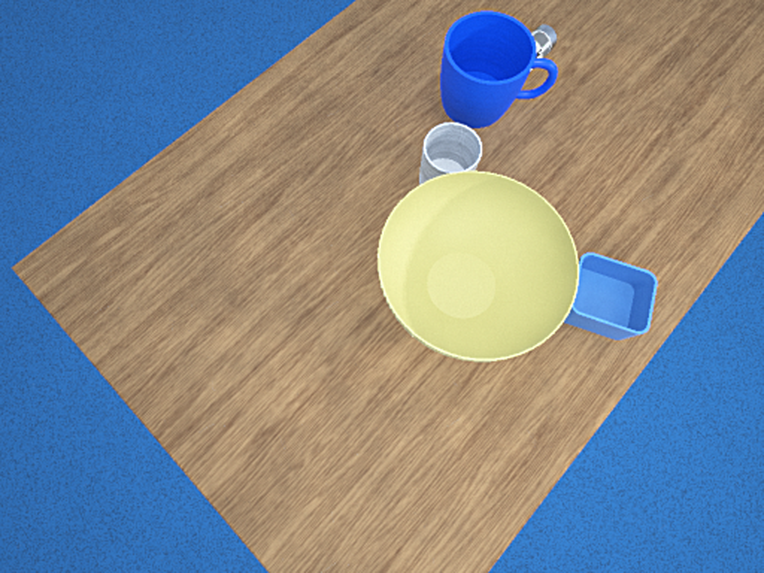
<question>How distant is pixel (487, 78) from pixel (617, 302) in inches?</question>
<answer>12.4</answer>
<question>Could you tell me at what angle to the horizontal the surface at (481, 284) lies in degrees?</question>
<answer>0</answer>
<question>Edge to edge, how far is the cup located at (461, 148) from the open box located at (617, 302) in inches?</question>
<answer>5.6</answer>
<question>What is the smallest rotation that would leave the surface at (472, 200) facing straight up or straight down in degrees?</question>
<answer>61</answer>
